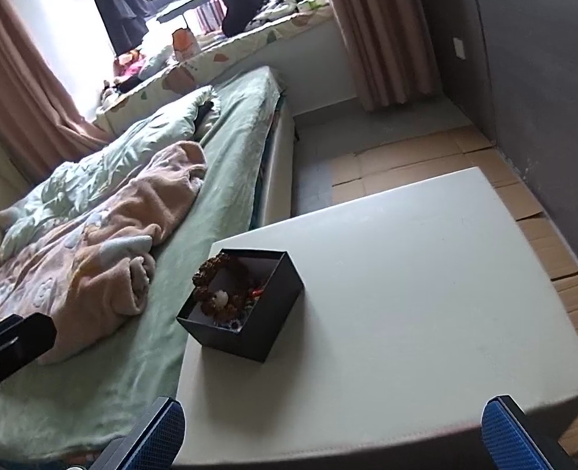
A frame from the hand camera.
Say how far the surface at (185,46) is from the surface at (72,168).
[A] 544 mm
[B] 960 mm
B
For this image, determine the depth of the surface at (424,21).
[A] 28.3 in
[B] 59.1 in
B
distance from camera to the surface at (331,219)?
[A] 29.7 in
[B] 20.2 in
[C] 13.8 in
B
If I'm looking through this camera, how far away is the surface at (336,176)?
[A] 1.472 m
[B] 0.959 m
A
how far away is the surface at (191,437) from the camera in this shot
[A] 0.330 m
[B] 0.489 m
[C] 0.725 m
A
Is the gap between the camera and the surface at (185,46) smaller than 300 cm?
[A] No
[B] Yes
B
